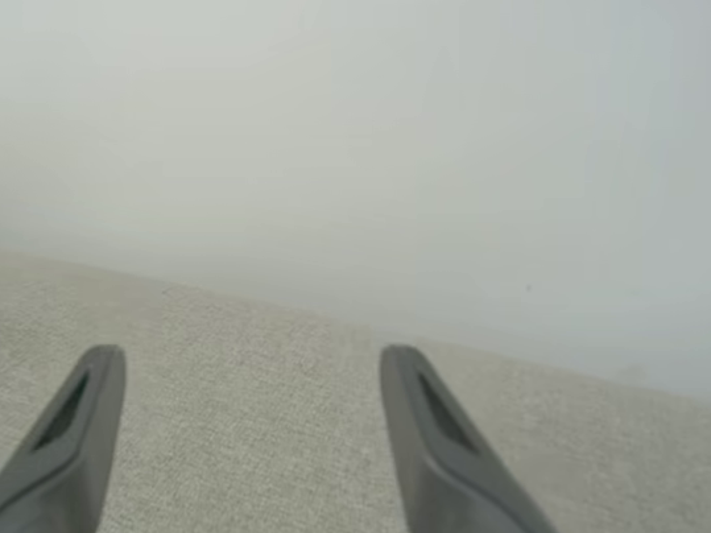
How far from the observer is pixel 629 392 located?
373mm

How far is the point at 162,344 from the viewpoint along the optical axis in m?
0.36

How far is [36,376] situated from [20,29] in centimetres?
40.0

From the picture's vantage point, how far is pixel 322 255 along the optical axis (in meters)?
0.58

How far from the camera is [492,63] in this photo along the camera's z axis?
19.02 inches

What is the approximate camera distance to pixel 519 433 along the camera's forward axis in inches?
12.64

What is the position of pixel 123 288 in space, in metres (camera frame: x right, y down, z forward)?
(-0.160, 0.014, 0.426)

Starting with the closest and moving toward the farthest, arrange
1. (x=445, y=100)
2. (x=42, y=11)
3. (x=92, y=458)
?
(x=92, y=458) < (x=445, y=100) < (x=42, y=11)

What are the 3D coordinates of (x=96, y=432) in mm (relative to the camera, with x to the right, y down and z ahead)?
(-36, 23, 83)

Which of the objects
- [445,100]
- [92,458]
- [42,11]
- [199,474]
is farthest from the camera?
[42,11]

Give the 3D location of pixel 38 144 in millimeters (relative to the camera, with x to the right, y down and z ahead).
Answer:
(-315, -125, 613)

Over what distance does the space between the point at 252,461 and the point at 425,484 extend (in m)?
0.21

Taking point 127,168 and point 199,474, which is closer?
point 199,474

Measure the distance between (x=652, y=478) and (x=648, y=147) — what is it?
0.26 metres

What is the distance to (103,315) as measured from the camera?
1.252ft

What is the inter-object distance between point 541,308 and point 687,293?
3.93 inches

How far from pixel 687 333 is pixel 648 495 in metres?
0.27

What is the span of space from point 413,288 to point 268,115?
0.19 metres

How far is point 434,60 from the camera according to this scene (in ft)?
1.61

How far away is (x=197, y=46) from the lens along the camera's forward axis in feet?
1.74

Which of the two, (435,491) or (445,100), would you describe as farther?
(445,100)

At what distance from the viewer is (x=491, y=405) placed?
1.117 ft
